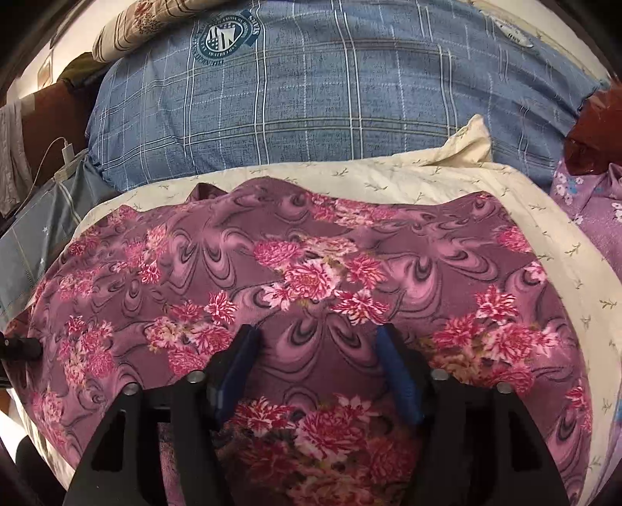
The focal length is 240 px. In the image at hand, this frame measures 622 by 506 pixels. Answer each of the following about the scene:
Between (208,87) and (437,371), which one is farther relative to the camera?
(208,87)

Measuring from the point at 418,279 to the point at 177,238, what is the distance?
6.25 inches

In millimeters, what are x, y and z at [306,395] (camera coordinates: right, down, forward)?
(-3, 55, 91)

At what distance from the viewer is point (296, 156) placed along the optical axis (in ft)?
1.148

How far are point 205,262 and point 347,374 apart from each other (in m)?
0.102

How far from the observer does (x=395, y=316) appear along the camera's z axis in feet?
0.354

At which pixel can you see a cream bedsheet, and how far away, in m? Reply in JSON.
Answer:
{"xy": [428, 175], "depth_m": 0.266}

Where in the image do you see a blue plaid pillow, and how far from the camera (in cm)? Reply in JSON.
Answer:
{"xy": [311, 97], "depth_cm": 31.1}

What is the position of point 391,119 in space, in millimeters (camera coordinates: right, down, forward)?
(116, -221, 298)

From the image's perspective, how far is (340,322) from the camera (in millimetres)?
109

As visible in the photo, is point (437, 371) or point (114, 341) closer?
point (437, 371)

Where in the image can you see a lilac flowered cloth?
(591, 202)

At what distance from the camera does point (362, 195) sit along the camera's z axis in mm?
246

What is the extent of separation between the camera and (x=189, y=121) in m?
0.348

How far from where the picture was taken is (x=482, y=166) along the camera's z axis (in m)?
0.262

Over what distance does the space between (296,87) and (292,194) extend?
0.268 meters

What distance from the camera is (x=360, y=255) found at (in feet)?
0.431

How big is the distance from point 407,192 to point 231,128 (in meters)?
0.310

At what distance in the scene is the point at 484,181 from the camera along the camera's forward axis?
241 mm

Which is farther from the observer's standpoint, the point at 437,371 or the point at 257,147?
the point at 257,147

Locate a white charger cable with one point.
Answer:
(66, 152)
